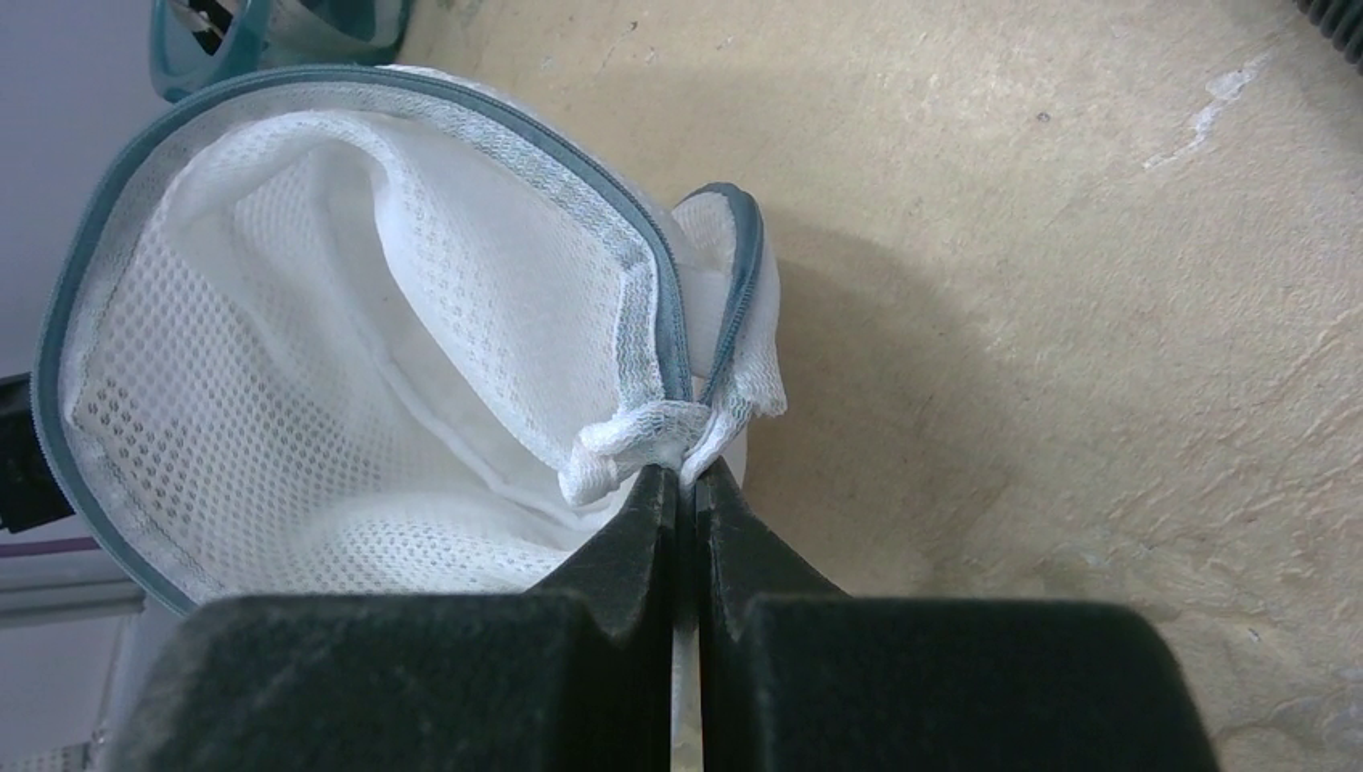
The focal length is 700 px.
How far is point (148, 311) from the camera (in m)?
0.153
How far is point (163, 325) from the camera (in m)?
0.155
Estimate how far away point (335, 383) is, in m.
0.170
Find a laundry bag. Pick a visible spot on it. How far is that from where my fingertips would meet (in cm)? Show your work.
Where the fingertips would meet: at (687, 469), depth ≈ 15.0 cm
Laundry bag: at (399, 330), depth ≈ 17.2 cm
Forward = object depth - fingertip depth = 17.2 - 15.0 = 2.2 cm
Right of the fingertips ≈ -7.1 cm
Down from the fingertips ≈ -3.2 cm
Distance = √(forward² + right² + down²) = √(2.2² + (-7.1)² + (-3.2)²) = 8.1 cm
